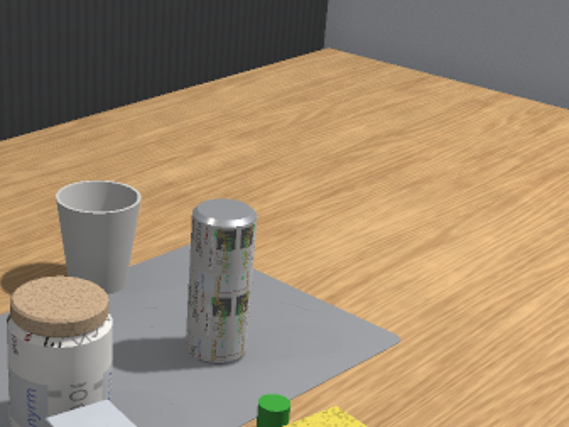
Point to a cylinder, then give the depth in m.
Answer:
[272,412], 0.865 m

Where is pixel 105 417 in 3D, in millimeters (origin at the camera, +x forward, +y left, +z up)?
(794, 125, -144)

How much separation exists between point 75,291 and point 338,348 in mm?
277

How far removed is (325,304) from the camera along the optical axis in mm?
1093

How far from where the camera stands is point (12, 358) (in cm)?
82.1

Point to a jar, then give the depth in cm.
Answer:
(56, 351), 80.1 cm

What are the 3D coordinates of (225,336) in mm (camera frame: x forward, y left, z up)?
(961, 49, -103)

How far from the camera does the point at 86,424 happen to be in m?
0.784

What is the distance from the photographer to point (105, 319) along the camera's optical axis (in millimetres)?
827

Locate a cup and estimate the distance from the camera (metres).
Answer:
[98,233], 1.038 metres

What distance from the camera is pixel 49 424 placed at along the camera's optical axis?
0.781m

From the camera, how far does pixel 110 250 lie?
105.1 centimetres

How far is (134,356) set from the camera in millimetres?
974

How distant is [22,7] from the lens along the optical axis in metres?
1.416
